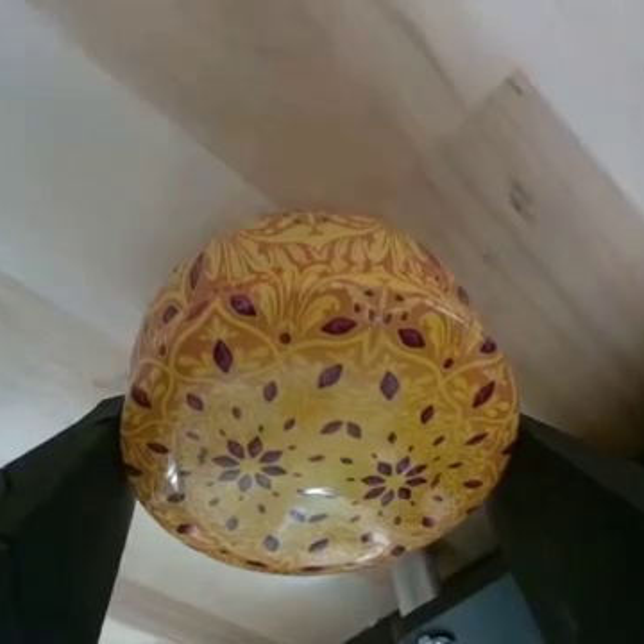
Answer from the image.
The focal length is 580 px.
To fit around the orange patterned holder, the fingers should spread 2in.
